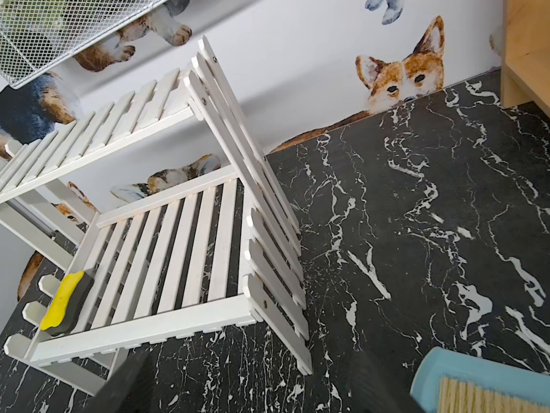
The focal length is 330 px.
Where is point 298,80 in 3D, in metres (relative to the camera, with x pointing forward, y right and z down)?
(0.601, 0.042, -0.221)

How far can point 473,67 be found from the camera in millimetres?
584

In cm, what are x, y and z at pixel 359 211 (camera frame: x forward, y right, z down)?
(48.8, 12.2, 0.5)

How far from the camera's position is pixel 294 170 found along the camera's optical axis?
0.603 m

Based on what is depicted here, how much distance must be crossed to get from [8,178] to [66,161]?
0.342ft

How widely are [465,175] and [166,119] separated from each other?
393 millimetres

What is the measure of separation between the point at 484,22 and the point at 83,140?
24.34 inches

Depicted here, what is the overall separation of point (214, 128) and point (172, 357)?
33.3 centimetres

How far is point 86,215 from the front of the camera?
48.7cm

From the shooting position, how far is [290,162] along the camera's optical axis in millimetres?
624

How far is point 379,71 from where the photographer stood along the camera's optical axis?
1.930 feet

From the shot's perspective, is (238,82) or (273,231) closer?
(273,231)

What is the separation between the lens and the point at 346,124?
66.3cm

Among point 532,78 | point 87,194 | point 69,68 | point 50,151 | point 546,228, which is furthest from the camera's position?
point 87,194

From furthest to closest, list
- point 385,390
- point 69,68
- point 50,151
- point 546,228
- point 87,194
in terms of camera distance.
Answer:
point 87,194 > point 69,68 > point 546,228 > point 50,151 > point 385,390

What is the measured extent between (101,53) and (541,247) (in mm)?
697

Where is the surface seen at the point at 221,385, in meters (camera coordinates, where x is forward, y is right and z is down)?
(0.412, -0.068, 0.203)

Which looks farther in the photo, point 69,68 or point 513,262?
point 69,68

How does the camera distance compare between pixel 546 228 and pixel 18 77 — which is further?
pixel 18 77

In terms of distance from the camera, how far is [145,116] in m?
0.295

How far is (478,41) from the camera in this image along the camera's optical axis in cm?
55.6

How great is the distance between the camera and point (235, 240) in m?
0.421

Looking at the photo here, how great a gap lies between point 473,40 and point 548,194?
0.962 ft
